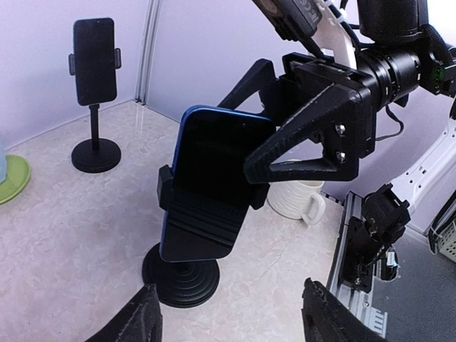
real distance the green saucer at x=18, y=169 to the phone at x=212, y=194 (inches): 18
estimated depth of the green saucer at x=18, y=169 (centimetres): 38
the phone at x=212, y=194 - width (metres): 0.06
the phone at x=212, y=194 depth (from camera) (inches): 7
